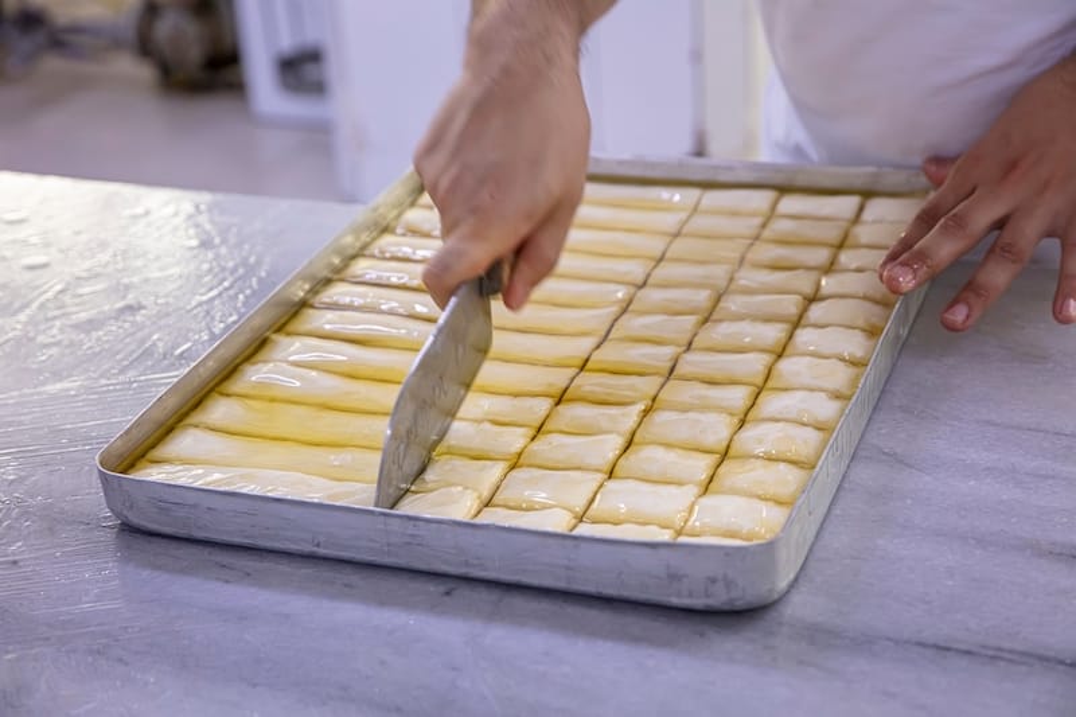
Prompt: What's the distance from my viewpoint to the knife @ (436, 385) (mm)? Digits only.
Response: 1204

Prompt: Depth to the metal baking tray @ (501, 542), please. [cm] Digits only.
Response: 109.7

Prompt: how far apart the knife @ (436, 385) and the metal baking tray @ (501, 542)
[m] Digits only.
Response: 0.139

